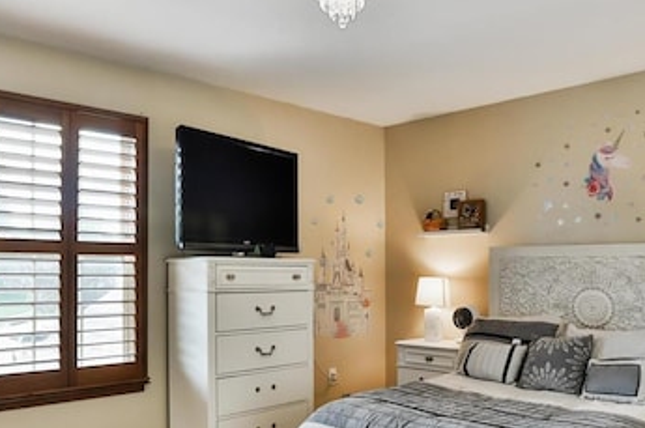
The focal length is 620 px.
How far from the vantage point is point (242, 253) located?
13.0 feet

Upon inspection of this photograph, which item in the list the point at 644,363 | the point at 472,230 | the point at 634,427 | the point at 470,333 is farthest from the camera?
the point at 472,230

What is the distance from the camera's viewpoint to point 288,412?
12.4 feet

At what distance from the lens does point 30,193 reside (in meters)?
3.23

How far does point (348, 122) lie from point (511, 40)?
186 cm

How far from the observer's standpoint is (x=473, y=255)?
4.69 m

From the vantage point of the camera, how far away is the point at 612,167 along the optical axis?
13.3 feet

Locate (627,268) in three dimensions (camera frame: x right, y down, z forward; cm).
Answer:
(185, 34, 384)

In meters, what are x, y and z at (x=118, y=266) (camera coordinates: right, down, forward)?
(-1.19, 0.31, 3.58)

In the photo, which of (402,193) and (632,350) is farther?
(402,193)

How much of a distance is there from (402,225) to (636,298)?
6.28ft

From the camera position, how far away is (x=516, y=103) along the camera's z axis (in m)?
4.54

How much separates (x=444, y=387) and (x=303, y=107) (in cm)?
240

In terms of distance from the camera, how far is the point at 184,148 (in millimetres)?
3578

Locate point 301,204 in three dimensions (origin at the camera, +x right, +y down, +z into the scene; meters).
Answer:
(-0.16, -0.06, 4.69)

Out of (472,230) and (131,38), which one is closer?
(131,38)

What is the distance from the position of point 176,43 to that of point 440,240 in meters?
2.54

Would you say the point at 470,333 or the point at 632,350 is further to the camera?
the point at 470,333

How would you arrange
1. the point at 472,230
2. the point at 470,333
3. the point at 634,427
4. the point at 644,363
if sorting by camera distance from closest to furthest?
the point at 634,427 → the point at 644,363 → the point at 470,333 → the point at 472,230

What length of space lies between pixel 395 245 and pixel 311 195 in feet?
3.08

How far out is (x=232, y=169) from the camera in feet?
12.7

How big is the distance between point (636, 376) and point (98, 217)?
2.93 m

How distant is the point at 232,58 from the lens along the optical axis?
3690mm
